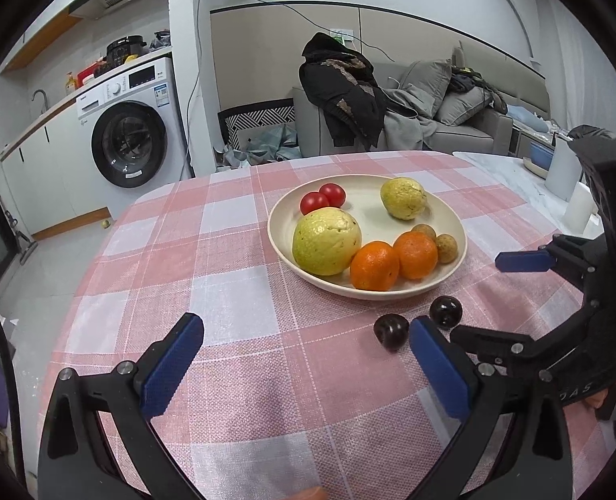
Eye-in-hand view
depth of the washing machine located at <128, 136>

around 107.5 centimeters

distance camera the white side table located at <513, 173>

around 73.4 centimeters

How far away from the viewer does the spot at <419, 342> sit?

around 10.0 centimeters

Which one's nearer, the spot at <185, 141> or the spot at <361, 290>?

the spot at <361, 290>

I'd like to know which is nearer the camera: the spot at <284, 394> or the spot at <493, 212>.

the spot at <284, 394>

More than 10 centimeters between the camera and the spot at <383, 364>?

yes

Looking at this photo, what's the depth of the spot at <405, 72>?

around 151.0 centimeters

